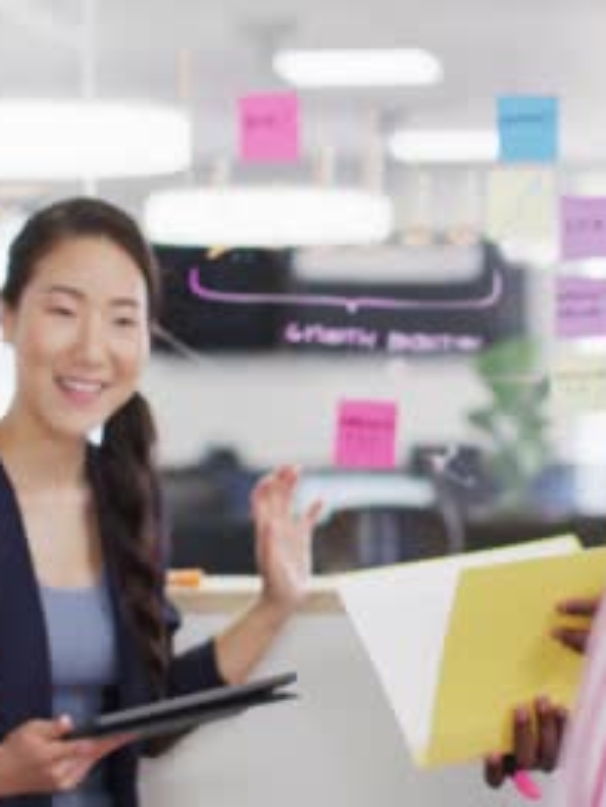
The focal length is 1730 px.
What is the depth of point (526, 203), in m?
3.533
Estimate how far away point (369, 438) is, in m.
3.551
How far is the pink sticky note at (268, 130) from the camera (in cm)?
360.4
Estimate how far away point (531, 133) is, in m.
3.566
